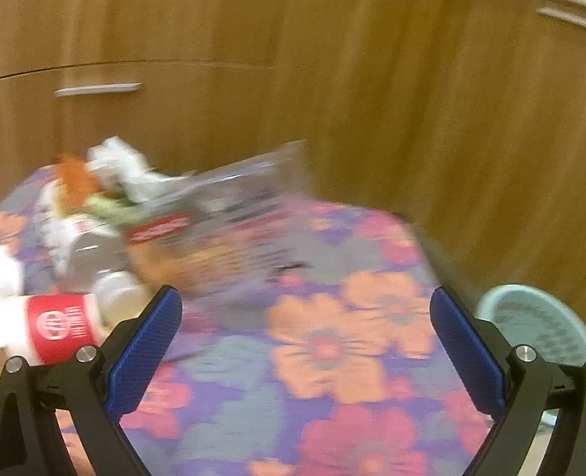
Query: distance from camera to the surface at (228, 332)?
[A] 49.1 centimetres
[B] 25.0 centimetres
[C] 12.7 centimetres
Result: [B]
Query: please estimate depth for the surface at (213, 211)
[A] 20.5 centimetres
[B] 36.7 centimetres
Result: [A]
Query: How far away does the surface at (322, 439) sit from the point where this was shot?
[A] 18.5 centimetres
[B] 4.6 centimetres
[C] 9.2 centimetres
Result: [A]
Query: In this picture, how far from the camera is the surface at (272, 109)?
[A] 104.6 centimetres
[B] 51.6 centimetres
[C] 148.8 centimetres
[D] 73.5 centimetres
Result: [B]
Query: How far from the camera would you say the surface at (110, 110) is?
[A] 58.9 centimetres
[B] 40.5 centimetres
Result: [B]
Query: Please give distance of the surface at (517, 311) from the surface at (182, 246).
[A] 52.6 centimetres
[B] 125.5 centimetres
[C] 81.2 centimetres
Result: [A]
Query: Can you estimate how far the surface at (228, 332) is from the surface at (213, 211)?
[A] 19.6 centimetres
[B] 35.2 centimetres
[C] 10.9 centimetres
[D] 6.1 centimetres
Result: [C]
